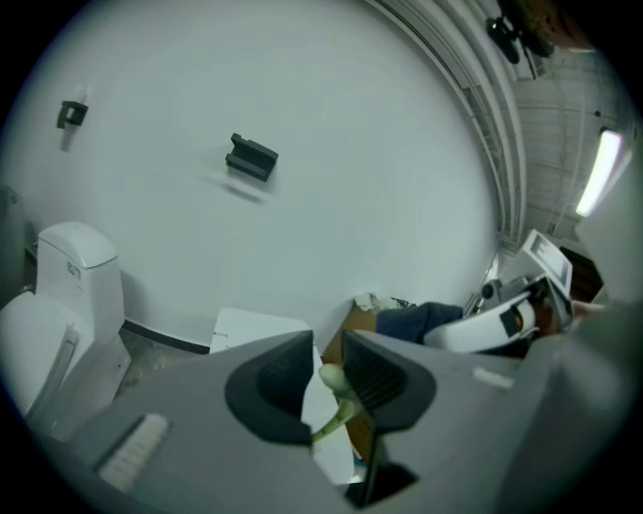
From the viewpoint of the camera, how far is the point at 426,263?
110.7 centimetres

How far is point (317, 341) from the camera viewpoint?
0.981 meters

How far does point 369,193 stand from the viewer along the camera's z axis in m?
0.714

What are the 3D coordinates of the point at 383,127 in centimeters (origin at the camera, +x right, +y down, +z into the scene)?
(30.1, -65.4, 60.3)

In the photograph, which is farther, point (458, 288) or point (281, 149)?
point (458, 288)

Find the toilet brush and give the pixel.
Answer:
[338,394]

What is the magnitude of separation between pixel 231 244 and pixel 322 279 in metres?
0.474

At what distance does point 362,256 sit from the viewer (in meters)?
0.839

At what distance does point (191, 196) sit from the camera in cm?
45.6

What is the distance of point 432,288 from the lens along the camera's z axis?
51.40 inches

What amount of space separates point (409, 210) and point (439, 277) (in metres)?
0.918

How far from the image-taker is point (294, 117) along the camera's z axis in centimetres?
47.9

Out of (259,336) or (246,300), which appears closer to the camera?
(259,336)

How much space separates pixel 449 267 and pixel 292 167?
5.555ft

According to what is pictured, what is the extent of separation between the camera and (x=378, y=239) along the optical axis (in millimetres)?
837

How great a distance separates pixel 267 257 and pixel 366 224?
20.48 inches

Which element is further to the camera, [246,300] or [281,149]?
[246,300]

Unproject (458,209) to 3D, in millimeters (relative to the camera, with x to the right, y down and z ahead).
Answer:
(1203, -420, 1056)
